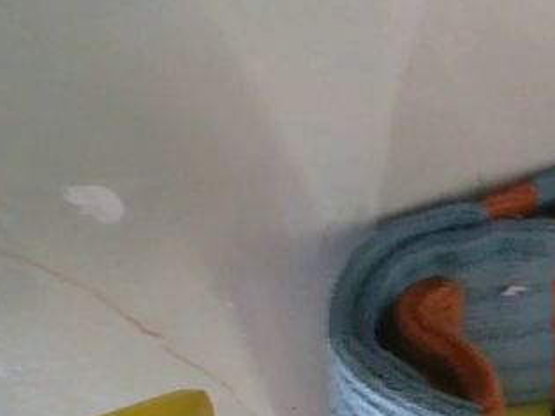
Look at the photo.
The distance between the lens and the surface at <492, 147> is 11.6 cm.
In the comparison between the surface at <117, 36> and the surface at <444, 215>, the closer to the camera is the surface at <117, 36>.
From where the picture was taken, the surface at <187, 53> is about 9.1 cm away.
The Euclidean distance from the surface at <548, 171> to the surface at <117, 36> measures 8.0 cm.
